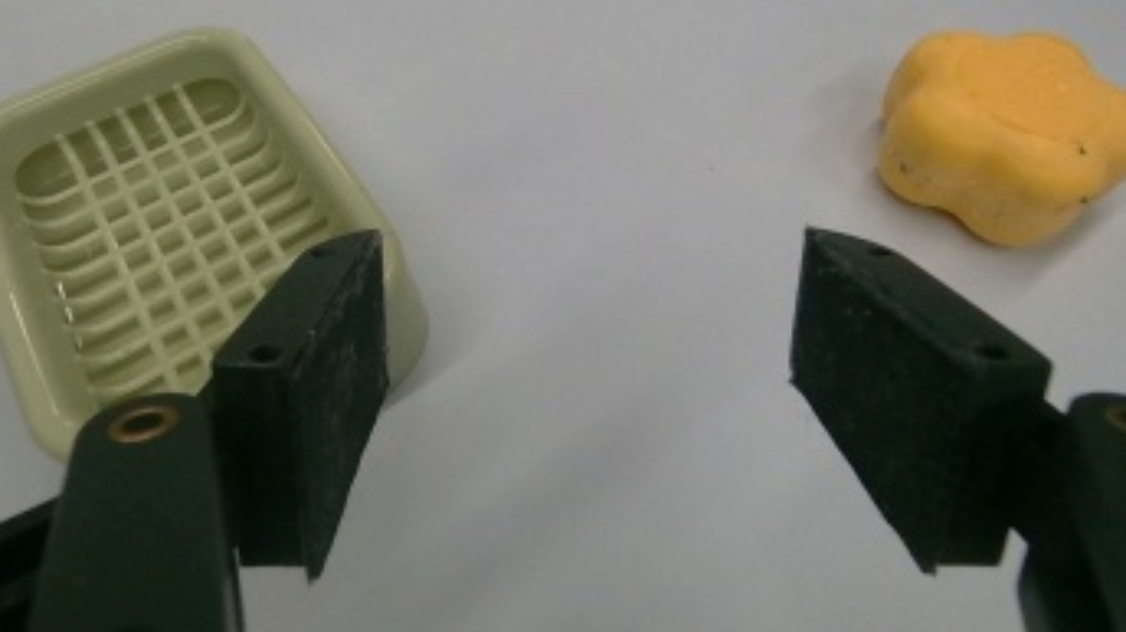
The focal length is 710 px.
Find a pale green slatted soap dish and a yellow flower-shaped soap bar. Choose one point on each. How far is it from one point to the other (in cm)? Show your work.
Pale green slatted soap dish: pixel (152, 181), depth ~ 19.8 cm
Yellow flower-shaped soap bar: pixel (1016, 132), depth ~ 17.9 cm
Offset in the image plane ~ 22.9 cm
Depth offset = 19.8 - 17.9 = 1.9 cm
Total distance = sqrt(offset in the image plane**2 + depth offset**2) = sqrt(22.9**2 + 1.9**2) = 23.0 cm
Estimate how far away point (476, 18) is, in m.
0.262
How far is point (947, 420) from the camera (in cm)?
7.1
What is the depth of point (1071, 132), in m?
0.178
